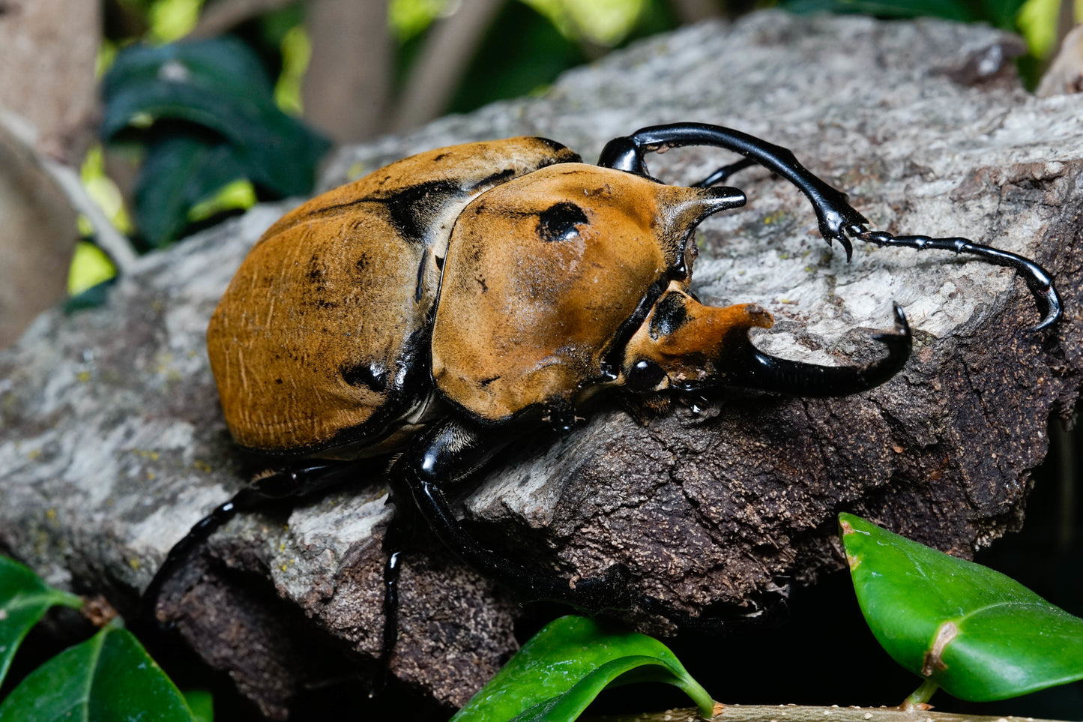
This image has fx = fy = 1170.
From this vantage point, how far off is the elephant beetle at <501, 325>? A rough figure will do. Say it as you would aloud.
Answer: one hundred twenty-three millimetres
What is the distance between the camera and point <164, 428>? A rough figure will do. Say it as you would aloud.
Answer: one hundred seventy-two millimetres
How far is point <636, 420> from me, looking through this camera? A rough figure will do. Say it as you would aloud.
Answer: one hundred twenty-five millimetres
